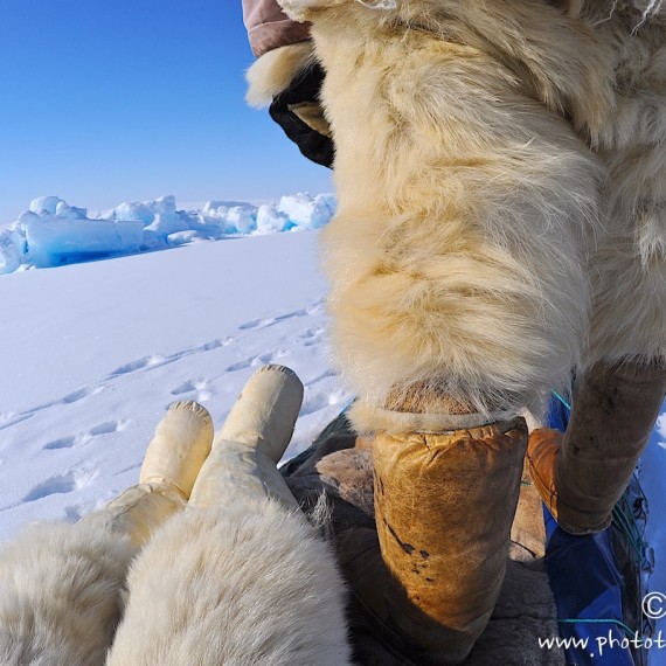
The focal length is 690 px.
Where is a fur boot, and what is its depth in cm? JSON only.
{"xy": [597, 444], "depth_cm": 102.6}
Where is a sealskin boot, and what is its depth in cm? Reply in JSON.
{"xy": [445, 531], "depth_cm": 74.3}
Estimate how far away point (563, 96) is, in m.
0.697
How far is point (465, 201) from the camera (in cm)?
67.8
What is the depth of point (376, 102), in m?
0.691
